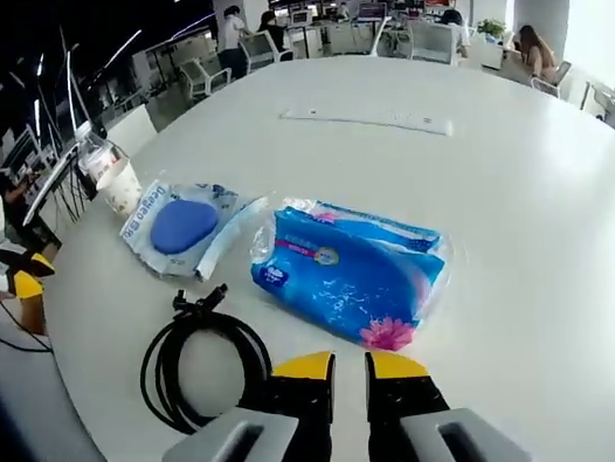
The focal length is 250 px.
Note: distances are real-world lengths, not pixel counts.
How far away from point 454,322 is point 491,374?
0.166ft

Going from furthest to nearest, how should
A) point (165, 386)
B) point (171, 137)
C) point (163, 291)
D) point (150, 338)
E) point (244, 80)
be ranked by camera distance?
point (244, 80) > point (171, 137) > point (163, 291) > point (150, 338) > point (165, 386)

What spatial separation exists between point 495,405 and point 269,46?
3.15m

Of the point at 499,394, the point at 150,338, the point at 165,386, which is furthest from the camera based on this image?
the point at 150,338

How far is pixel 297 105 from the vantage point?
452 millimetres

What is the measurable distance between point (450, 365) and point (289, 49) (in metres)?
3.28

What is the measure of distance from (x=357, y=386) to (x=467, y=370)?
76 mm

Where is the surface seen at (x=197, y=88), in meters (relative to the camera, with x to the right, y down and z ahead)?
(-1.510, -1.851, 2.617)

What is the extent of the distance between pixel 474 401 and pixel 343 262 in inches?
5.52

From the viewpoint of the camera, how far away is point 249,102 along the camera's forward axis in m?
0.55

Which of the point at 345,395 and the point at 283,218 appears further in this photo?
the point at 283,218

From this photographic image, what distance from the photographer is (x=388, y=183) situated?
9.89 inches

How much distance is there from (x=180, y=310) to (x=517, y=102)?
76.0 centimetres

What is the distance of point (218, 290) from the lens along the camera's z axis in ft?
0.60

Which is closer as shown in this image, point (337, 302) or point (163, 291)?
point (337, 302)

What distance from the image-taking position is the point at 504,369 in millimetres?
110

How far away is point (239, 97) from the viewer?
1.989 feet

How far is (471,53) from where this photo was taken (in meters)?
1.57

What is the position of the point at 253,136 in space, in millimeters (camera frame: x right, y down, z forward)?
(-97, -161, 397)

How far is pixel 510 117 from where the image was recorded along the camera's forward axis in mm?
327

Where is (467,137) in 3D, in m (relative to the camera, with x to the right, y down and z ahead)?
(0.229, -0.143, 0.291)

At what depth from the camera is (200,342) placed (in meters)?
0.18

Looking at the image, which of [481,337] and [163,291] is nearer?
[481,337]
